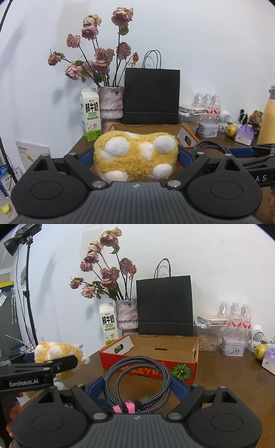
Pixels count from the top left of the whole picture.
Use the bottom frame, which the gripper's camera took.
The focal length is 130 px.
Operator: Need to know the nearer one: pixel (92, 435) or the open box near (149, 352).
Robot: Pixel (92, 435) is nearer.
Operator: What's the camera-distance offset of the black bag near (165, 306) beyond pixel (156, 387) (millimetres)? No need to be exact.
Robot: by 173 mm
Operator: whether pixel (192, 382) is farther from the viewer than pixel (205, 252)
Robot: no
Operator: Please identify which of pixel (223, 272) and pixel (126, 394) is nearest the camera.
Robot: Looks like pixel (126, 394).
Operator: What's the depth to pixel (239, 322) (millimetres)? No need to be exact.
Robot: I'd say 450 mm.
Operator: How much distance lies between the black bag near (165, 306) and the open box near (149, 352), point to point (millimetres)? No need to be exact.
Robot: Roughly 213 mm in a straight line.
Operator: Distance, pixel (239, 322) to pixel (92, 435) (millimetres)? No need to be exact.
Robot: roughly 659 mm
